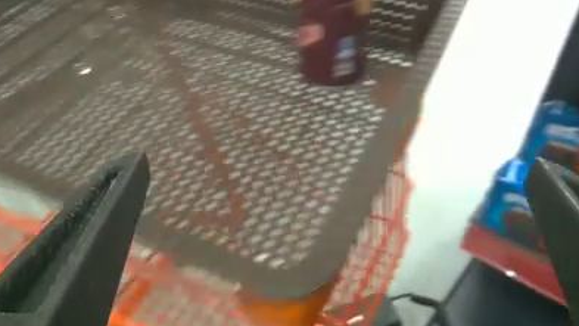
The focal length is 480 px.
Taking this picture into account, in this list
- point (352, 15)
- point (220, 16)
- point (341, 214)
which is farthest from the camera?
point (220, 16)

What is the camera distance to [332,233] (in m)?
0.26

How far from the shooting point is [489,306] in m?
1.02

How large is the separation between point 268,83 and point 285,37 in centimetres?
7.9

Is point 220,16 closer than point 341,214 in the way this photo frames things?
No

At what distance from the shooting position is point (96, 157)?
0.41 meters

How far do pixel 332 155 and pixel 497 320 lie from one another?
800 mm

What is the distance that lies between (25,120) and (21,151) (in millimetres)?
43

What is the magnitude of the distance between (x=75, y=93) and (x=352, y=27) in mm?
270

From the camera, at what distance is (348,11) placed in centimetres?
39.6

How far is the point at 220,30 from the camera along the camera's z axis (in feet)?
1.76

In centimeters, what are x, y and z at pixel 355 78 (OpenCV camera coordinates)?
(6.2, -7.7, 45.3)

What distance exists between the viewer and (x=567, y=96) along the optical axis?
0.71 meters

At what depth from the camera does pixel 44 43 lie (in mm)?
529

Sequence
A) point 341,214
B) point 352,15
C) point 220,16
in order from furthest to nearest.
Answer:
1. point 220,16
2. point 352,15
3. point 341,214

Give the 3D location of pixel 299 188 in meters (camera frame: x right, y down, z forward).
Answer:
(0.008, 0.020, 0.378)

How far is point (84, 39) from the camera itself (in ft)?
1.75

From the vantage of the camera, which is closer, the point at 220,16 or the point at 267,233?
the point at 267,233

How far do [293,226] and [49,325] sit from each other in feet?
0.92

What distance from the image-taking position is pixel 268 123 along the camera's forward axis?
43.1cm

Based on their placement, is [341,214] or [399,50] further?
[399,50]

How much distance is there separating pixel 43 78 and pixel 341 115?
299 millimetres

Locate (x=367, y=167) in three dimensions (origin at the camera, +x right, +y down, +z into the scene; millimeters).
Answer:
(46, 3, 285)
